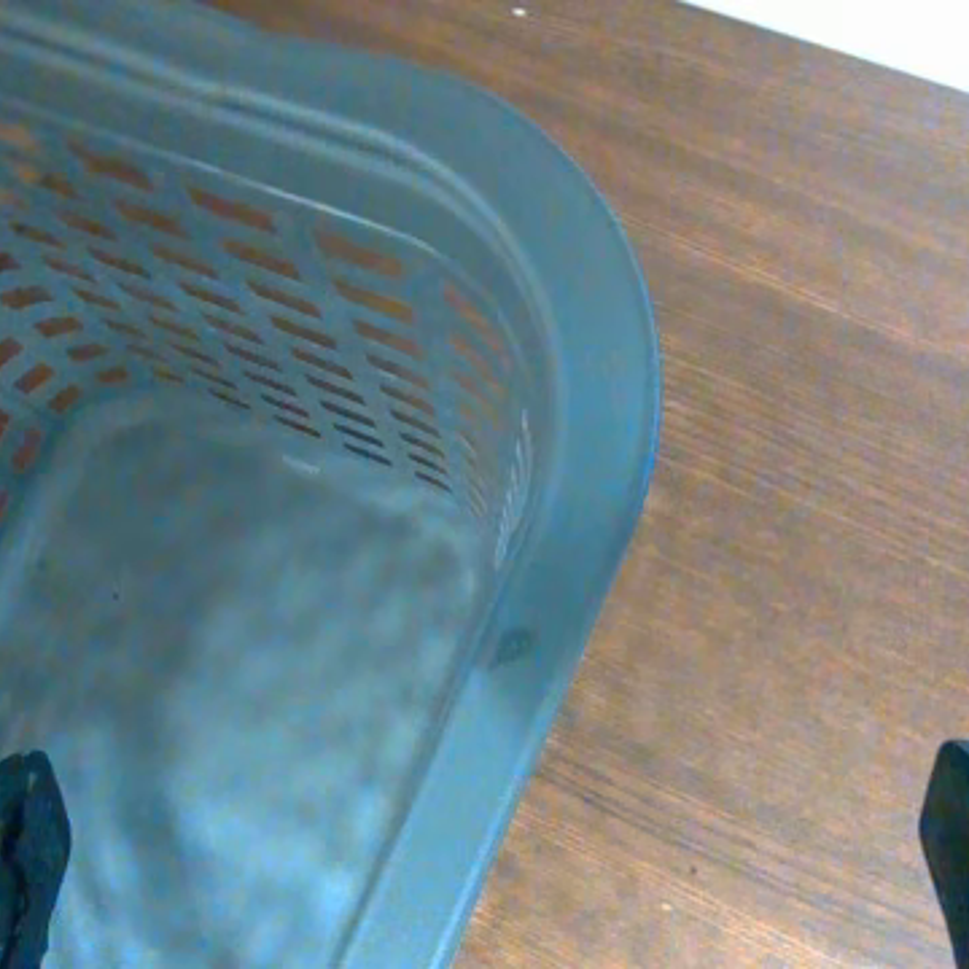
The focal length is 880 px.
- Give the distance from the end effector fingertips to the grey basket at (100, 267).
- 272 millimetres
